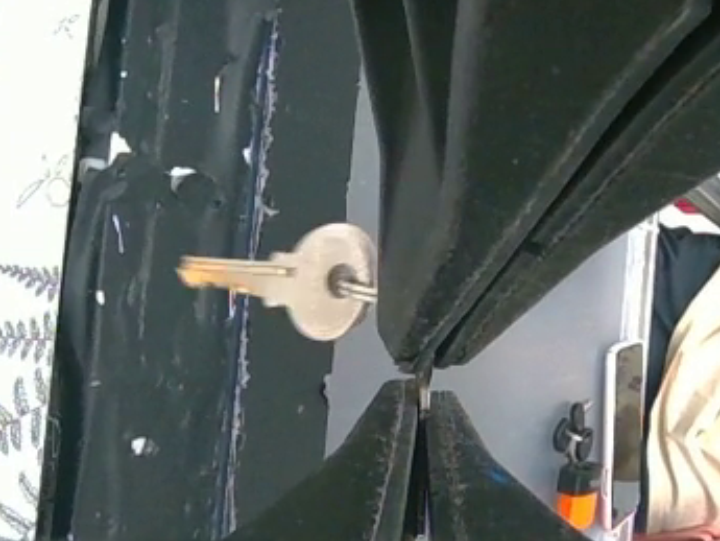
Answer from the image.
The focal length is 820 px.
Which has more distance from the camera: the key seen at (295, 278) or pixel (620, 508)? That's pixel (620, 508).
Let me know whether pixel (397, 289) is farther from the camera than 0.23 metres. no
